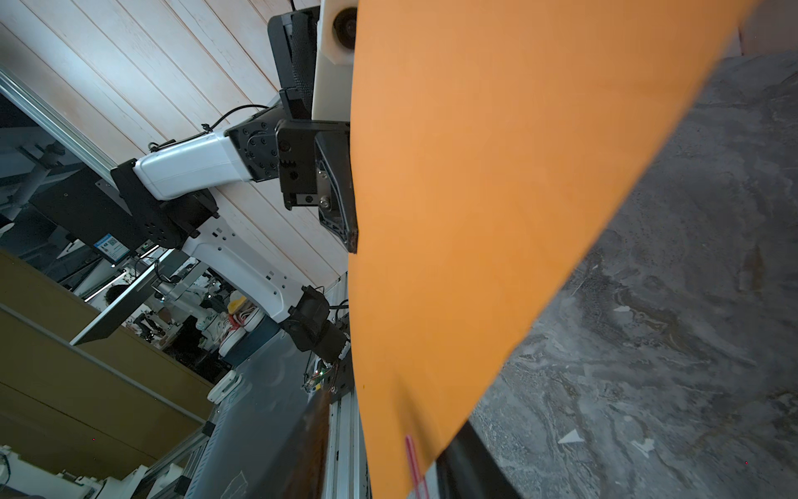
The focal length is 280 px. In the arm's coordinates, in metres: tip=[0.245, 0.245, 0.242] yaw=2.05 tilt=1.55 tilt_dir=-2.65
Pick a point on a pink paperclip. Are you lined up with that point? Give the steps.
Pink paperclip: pixel (412, 457)
Going straight down, the gripper lands at: (405, 422)
Error right in the picture ≈ 0.000 m
Error up in the picture ≈ -0.009 m
Picture right, in the arm's axes = (cos(yaw), sin(yaw)) = (cos(2.05), sin(2.05)) = (-0.461, 0.887)
Picture up, in the arm's axes = (-sin(yaw), cos(yaw)) = (-0.887, -0.461)
Move = error right * picture right + error up * picture up = 0.000 * (-0.461, 0.887) + (-0.009) * (-0.887, -0.461) = (0.008, 0.004) m
Target = tip + move = (0.245, 0.245) + (0.008, 0.004) = (0.253, 0.249) m
Length of the move = sqrt(0.008^2 + 0.004^2) = 0.009 m
Lined up (within 0.02 m)? 0.009 < 0.02, so yes
